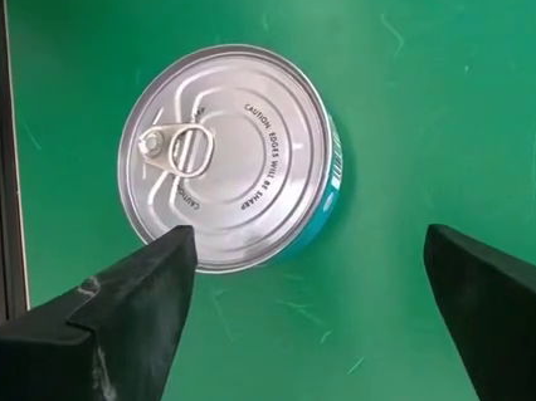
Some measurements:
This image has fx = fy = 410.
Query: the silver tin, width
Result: 89 millimetres.
